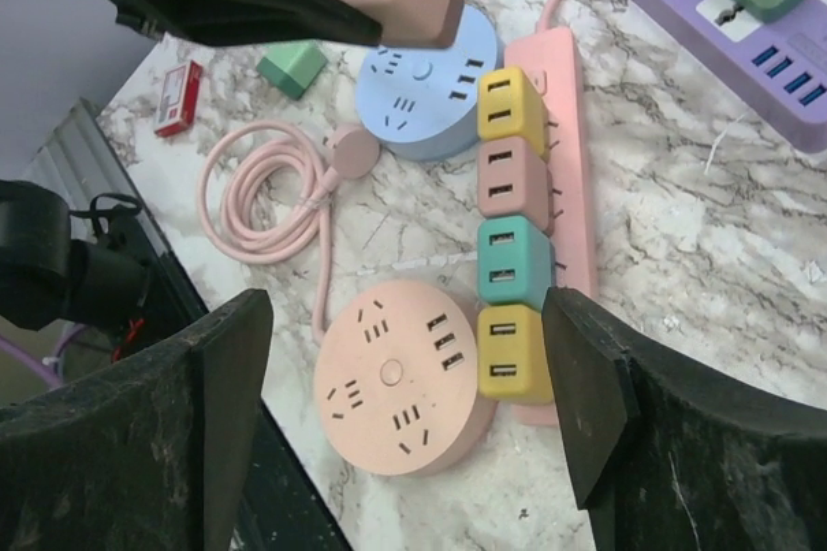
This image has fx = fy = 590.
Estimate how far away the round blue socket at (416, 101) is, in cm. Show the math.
Physical size ≈ 10.0 cm
Edge pixels: (366, 125), (500, 61)
Size in the image = √((500 - 366)² + (125 - 61)²) = 148 px
Distance = focal length × physical size / size in the image = 590 × 10.0 / 148 = 39.9 cm
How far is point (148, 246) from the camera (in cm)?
50.8
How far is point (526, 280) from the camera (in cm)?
26.4
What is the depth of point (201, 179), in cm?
43.7
